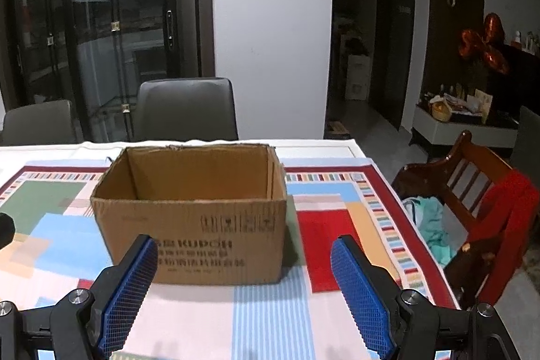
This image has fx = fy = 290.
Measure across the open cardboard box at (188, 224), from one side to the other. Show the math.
True span ≈ 20.3 cm
Opposite edges: (187, 146), (190, 285)
Apparent span = √((190 - 187)² + (285 - 146)²) = 139 px
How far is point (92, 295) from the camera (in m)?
0.072
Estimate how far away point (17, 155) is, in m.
0.755
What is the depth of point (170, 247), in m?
0.332
